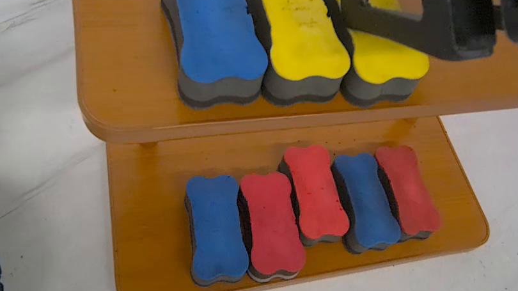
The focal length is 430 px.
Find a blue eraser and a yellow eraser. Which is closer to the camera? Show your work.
Blue eraser: at (219, 251), depth ≈ 27.9 cm
Yellow eraser: at (308, 51), depth ≈ 19.0 cm
Depths: 19.0 < 27.9
Closer: yellow eraser
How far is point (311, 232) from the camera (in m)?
0.300
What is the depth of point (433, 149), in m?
0.379
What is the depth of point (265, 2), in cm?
19.9
